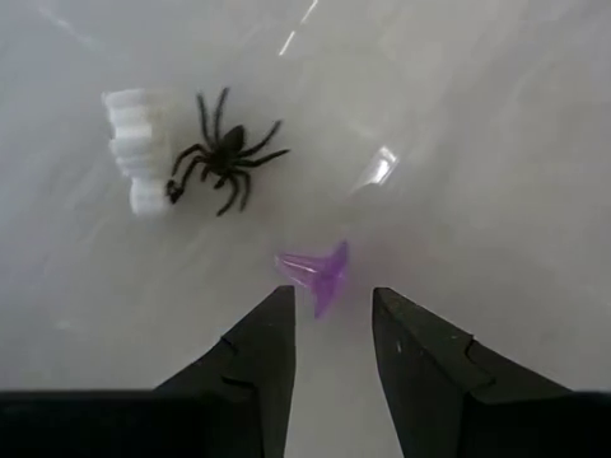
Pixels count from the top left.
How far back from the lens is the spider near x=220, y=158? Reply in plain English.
Close to 120 millimetres.
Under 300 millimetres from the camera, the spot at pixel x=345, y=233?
yes
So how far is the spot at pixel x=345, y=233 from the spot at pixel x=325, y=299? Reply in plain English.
21 millimetres or so.
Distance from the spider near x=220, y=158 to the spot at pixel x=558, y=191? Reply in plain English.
They're about 103 millimetres apart.
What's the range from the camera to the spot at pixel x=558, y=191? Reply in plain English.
About 128 millimetres.
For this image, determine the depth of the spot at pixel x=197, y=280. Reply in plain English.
The camera is 124 millimetres from the spot at pixel x=197, y=280.
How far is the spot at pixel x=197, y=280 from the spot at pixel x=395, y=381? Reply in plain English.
Around 66 millimetres.
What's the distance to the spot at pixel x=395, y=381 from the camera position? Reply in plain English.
I'd say 87 millimetres.
